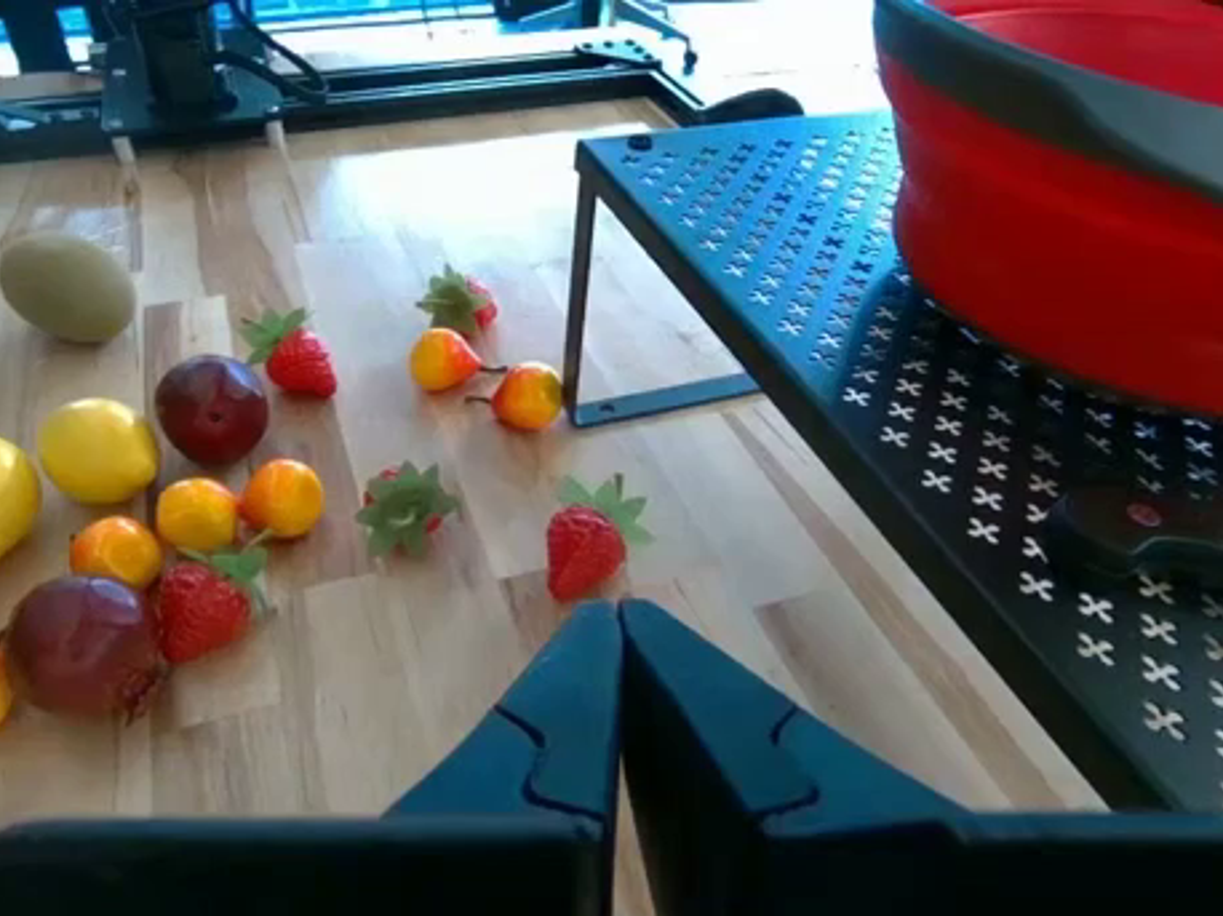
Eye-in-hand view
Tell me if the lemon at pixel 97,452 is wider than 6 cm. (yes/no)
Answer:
no
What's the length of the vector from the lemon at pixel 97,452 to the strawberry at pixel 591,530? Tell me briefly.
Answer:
~20.1 cm
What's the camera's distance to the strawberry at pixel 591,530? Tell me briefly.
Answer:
It's roughly 33.1 cm from the lens.
